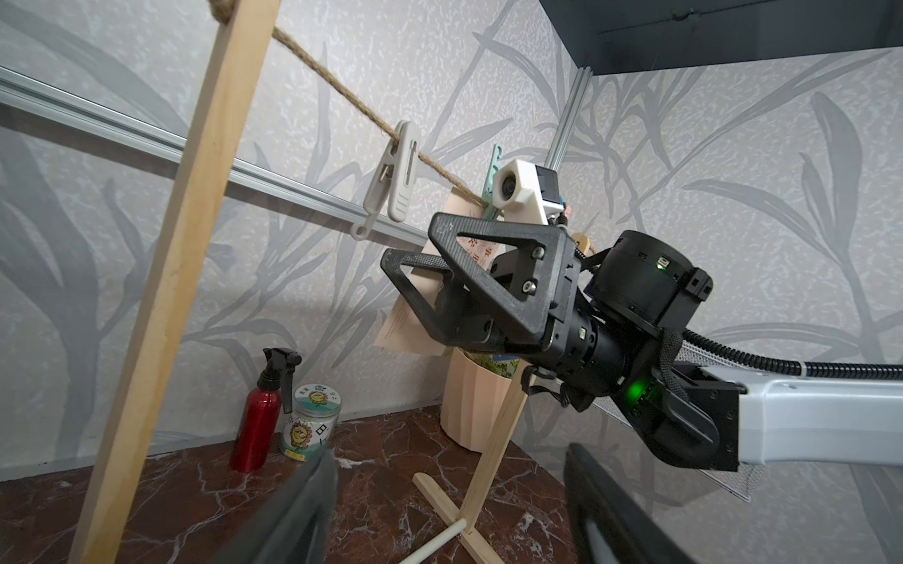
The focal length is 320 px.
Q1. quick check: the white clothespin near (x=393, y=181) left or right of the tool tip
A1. Hmm, left.

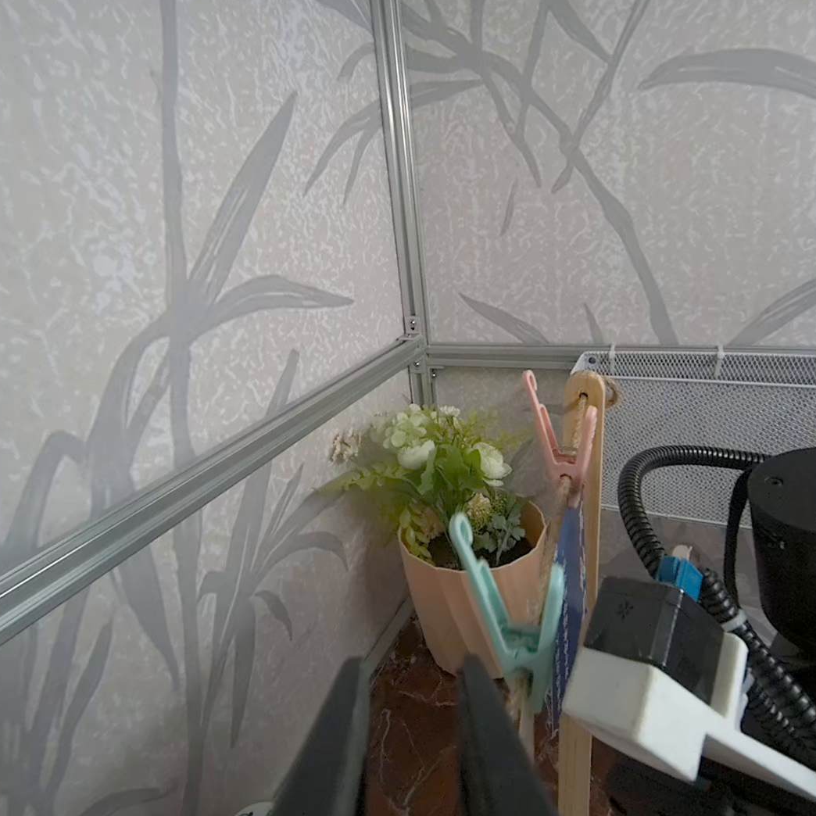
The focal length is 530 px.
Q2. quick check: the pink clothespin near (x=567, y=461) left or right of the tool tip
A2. Hmm, right.

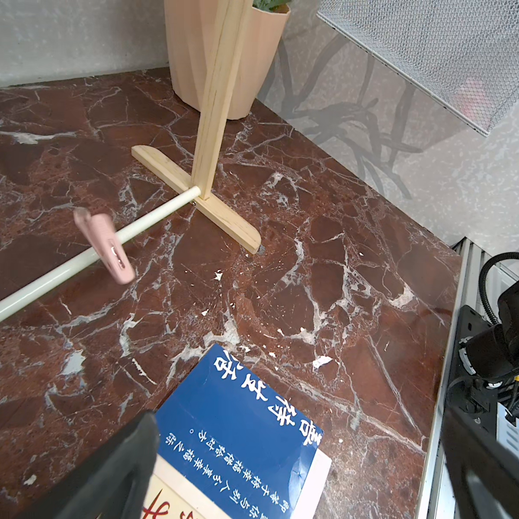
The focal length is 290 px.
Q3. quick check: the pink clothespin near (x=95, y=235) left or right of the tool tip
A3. Hmm, left.

